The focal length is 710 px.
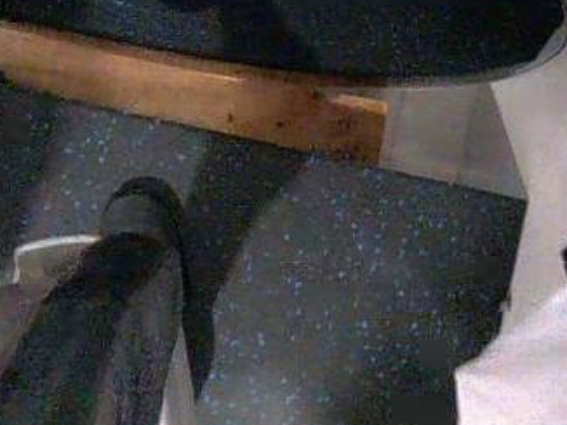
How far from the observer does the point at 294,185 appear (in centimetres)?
60.4

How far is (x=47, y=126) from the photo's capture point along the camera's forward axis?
0.572 m

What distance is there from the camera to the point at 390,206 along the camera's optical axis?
0.616m

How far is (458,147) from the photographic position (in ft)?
2.342

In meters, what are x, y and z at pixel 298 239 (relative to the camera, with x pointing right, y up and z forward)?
(0.013, -0.023, 0.610)

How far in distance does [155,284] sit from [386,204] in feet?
1.774

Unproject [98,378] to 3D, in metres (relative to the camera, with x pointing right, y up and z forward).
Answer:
(-0.017, -0.015, 0.065)

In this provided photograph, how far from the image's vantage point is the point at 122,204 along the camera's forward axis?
1.871 feet

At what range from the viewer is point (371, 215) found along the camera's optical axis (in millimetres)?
615

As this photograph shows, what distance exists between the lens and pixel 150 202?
57.4 centimetres

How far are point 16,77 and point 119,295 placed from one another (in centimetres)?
58.7

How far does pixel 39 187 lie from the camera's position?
0.576 metres

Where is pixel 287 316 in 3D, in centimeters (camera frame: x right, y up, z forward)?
(0.4, -9.0, 61.6)

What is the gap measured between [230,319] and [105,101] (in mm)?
220

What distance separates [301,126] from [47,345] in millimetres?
598

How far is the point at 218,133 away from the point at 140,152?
0.067 m

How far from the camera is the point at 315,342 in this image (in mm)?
621

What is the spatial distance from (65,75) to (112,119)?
0.073 m
